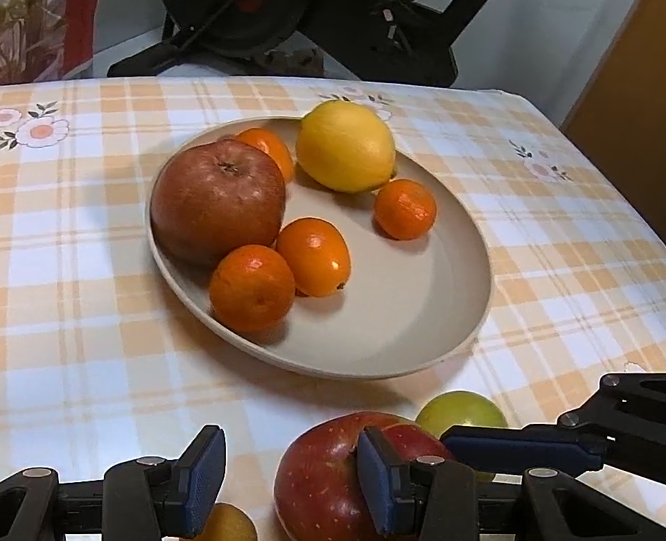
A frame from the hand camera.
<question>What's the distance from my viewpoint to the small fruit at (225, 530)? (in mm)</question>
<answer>161 mm from the camera.</answer>
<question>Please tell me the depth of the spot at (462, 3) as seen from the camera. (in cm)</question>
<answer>Depth: 100.0 cm.</answer>
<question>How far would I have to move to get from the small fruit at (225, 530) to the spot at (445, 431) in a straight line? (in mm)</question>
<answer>The distance is about 92 mm.</answer>
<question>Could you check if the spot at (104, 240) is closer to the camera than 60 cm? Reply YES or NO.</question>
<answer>YES.</answer>
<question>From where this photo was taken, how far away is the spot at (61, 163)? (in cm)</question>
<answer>29.1 cm or so.</answer>
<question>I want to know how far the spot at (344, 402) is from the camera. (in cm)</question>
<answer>About 23.9 cm from the camera.</answer>
